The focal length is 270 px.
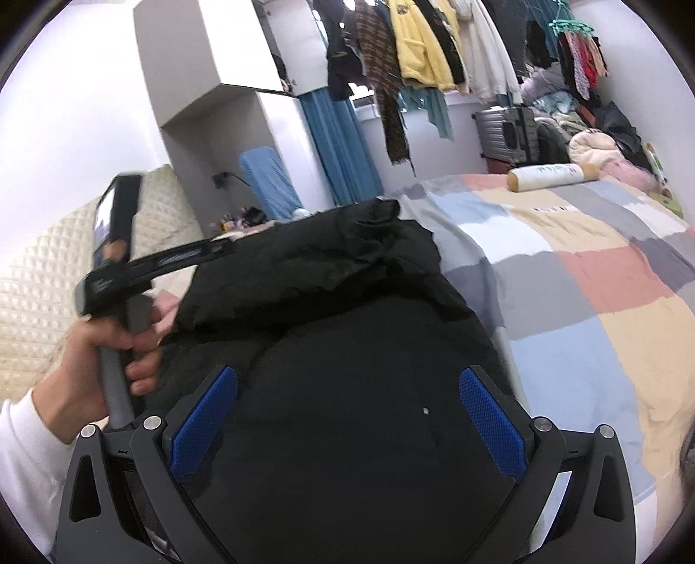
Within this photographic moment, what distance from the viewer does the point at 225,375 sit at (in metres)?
0.101

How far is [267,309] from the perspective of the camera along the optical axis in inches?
14.57

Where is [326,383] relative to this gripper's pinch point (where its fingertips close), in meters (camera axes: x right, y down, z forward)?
(-0.022, 0.067, 0.148)

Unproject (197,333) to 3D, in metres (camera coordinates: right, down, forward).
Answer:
(-0.264, 0.080, 0.417)

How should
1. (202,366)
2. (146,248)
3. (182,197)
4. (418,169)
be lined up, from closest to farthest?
(202,366) < (146,248) < (182,197) < (418,169)

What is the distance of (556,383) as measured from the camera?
0.659 feet

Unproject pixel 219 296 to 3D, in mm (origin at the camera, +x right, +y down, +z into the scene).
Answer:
(-199, 12, 385)

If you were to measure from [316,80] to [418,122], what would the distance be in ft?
2.907

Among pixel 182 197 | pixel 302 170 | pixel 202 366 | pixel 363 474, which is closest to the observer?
pixel 363 474

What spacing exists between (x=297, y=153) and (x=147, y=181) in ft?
3.257

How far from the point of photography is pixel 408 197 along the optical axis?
2.615 feet

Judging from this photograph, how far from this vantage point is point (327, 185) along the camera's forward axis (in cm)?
209.0

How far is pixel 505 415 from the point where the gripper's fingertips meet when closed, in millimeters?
79

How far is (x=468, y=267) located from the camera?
41.5 cm

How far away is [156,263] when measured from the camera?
16.8cm

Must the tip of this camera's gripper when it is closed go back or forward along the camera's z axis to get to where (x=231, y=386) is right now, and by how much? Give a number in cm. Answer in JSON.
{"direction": "back", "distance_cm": 2.3}

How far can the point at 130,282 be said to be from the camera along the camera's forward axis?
0.150 meters

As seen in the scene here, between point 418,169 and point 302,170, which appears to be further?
point 418,169

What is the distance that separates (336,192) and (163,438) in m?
2.257

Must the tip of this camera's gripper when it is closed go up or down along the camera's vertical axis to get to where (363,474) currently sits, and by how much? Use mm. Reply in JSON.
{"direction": "down", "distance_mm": 116}

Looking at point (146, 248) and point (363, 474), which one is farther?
point (146, 248)

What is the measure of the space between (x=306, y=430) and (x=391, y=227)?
0.274 m

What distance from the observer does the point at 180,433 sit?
6.2cm

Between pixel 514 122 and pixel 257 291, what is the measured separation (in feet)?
6.047

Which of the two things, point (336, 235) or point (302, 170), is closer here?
point (336, 235)

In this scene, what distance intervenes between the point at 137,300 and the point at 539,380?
0.389 metres

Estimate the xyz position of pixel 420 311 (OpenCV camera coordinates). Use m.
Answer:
(0.096, 0.030, 0.334)
